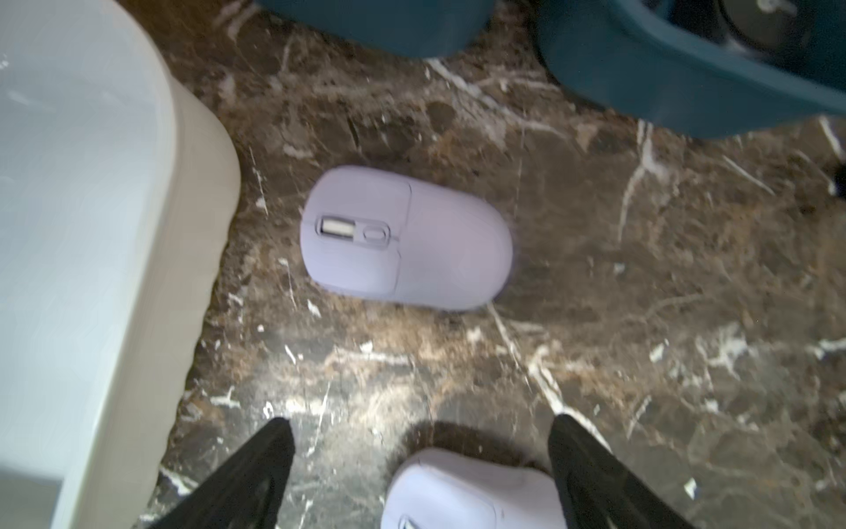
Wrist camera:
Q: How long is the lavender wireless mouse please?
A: 10.5cm.
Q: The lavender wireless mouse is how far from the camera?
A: 13.1cm.
